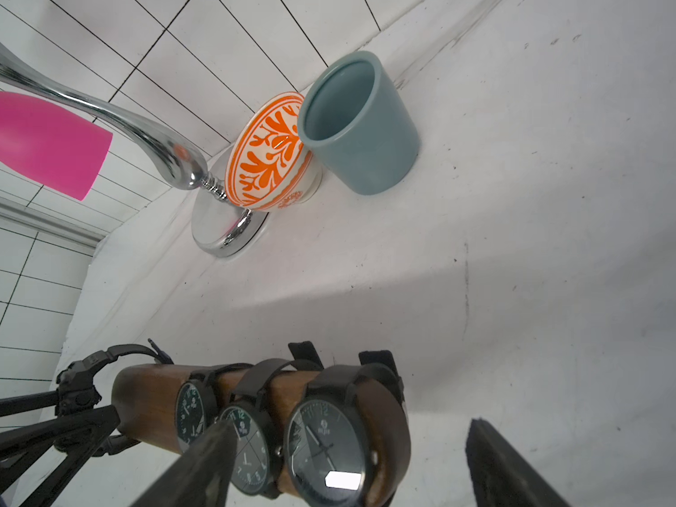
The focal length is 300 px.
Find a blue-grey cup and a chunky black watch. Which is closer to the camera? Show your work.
Blue-grey cup: at (354, 124), depth ≈ 20.0 cm
Chunky black watch: at (196, 409), depth ≈ 16.9 cm
Comparison: 16.9 < 20.0
Closer: chunky black watch
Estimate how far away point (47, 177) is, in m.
0.315
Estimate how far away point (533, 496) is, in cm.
6.5
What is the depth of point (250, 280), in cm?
33.6
